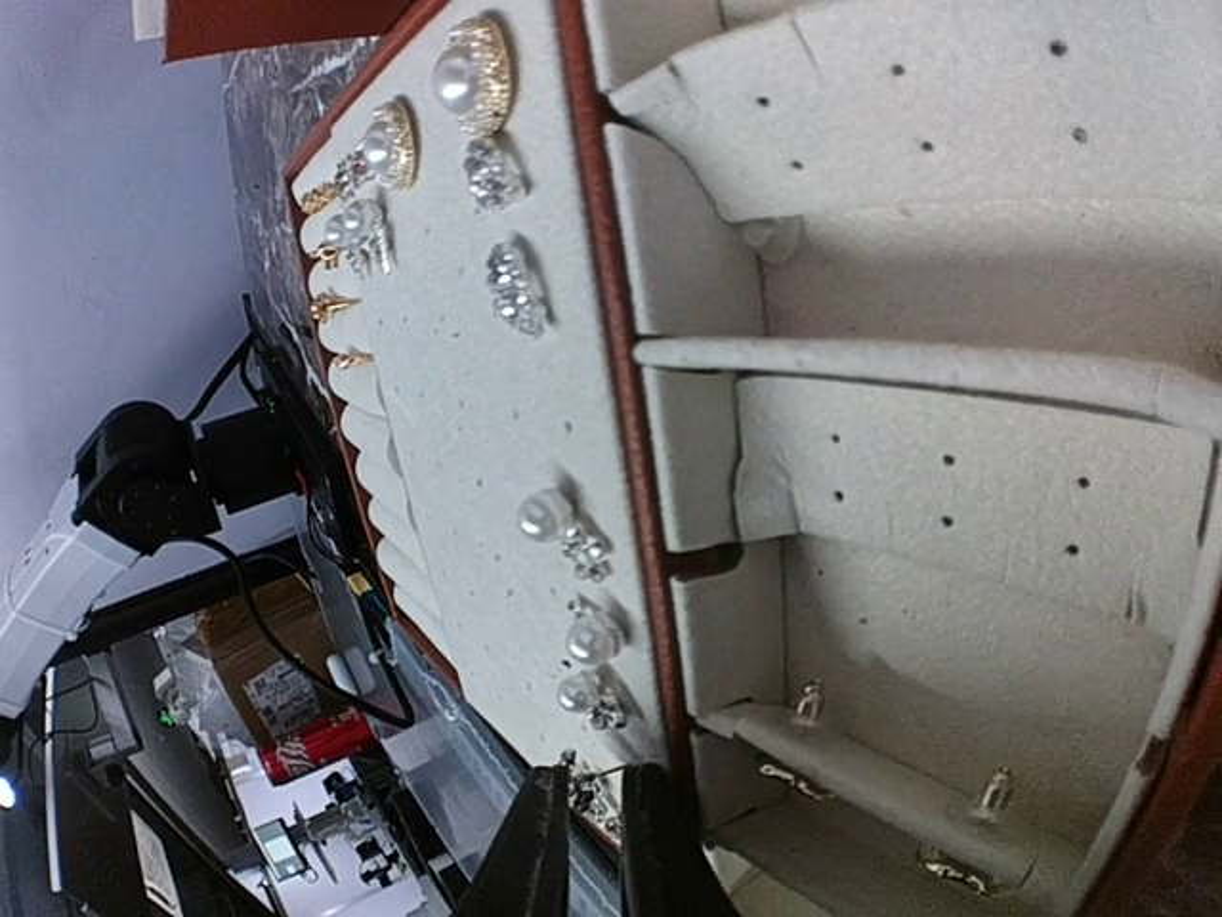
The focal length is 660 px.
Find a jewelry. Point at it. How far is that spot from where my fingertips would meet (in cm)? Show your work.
Where the fingertips would meet: pixel (595, 792), depth ≈ 9.4 cm
Jewelry: pixel (516, 285), depth ≈ 7.3 cm
Forward = object depth - fingertip depth = 7.3 - 9.4 = -2.1 cm
Right of the fingertips ≈ -0.9 cm
Down from the fingertips ≈ -7.2 cm
Total distance = sqrt(forward^2 + right^2 + down^2) = sqrt((-2.1)^2 + (-0.9)^2 + (-7.2)^2) = 7.6 cm
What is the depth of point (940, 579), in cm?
6.1
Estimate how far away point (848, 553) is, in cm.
7.1
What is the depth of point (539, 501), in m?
0.08
